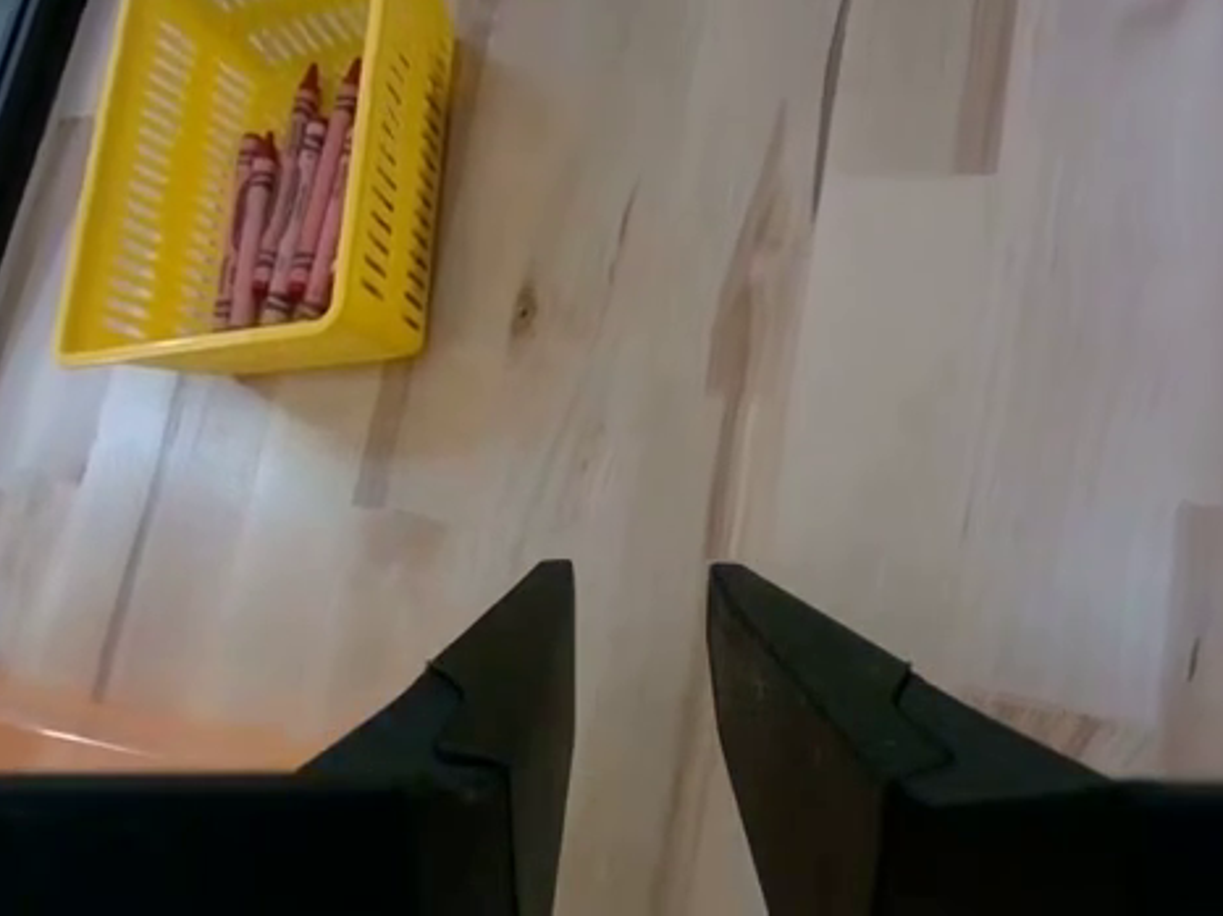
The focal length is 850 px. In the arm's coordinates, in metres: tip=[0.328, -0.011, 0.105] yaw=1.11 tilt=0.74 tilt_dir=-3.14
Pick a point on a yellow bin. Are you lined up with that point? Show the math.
Yellow bin: pixel (140, 221)
Spot straight below the gripper: (785, 654)
Error right in the image ≈ -0.197 m
Error up in the image ≈ 0.145 m
Image right, in the arm's axes = (cos(yaw), sin(yaw)) = (cos(1.11), sin(1.11)) = (0.445, 0.896)
Image up, in the arm's axes = (-sin(yaw), cos(yaw)) = (-0.896, 0.445)
Move = error right * image right + error up * image up = -0.197 * (0.445, 0.896) + 0.145 * (-0.896, 0.445) = (-0.218, -0.112) m
Goal = tip + move = (0.328, -0.011) + (-0.218, -0.112) = (0.110, -0.123) m
Length of the move = sqrt((-0.218)^2 + (-0.112)^2) = 0.245 m
Lined up (within 0.02 m)? 0.245 >= 0.02, so no
